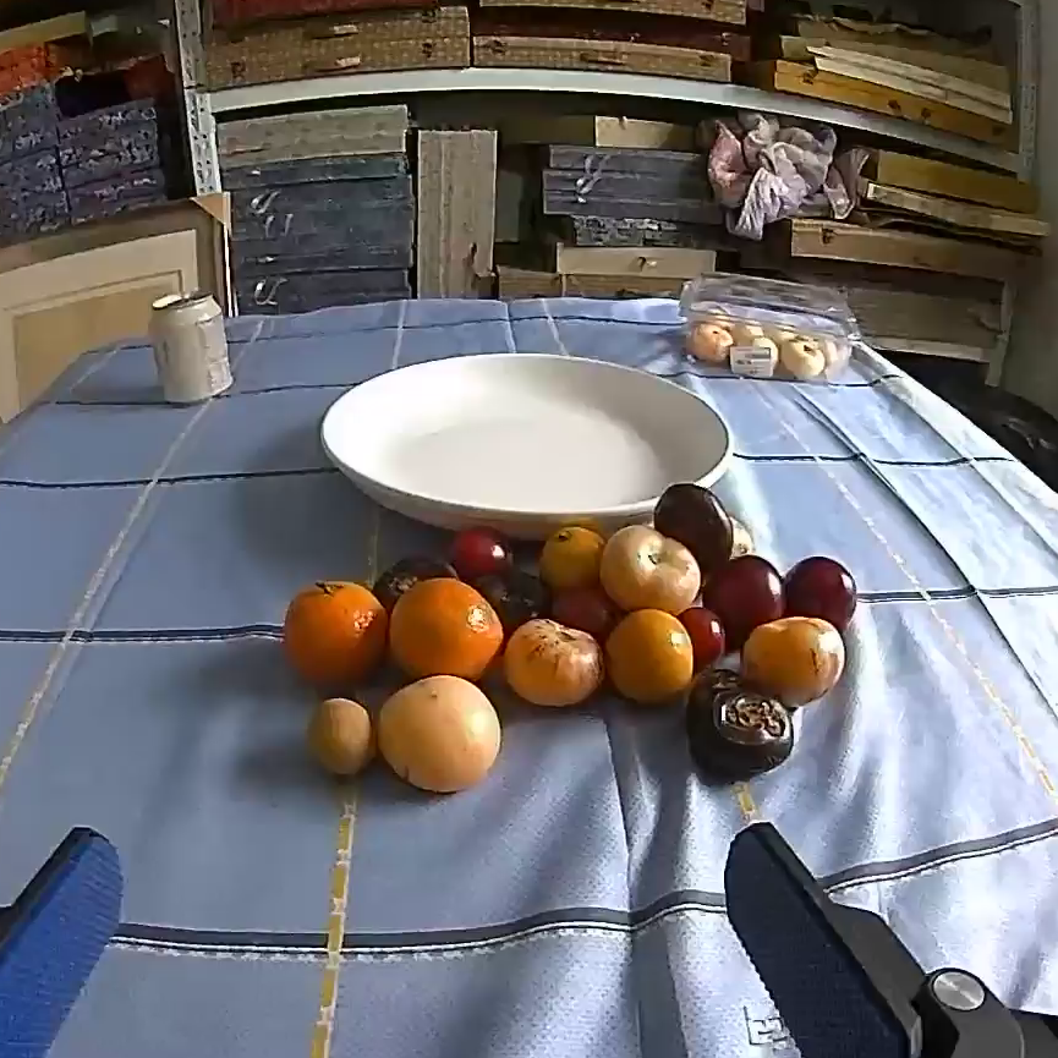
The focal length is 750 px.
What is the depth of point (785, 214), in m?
1.233
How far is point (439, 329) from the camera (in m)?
0.736
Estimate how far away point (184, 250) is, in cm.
133.7
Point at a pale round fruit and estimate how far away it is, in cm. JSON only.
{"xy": [438, 728], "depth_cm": 27.0}
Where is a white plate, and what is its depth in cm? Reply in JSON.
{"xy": [520, 447], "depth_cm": 49.3}
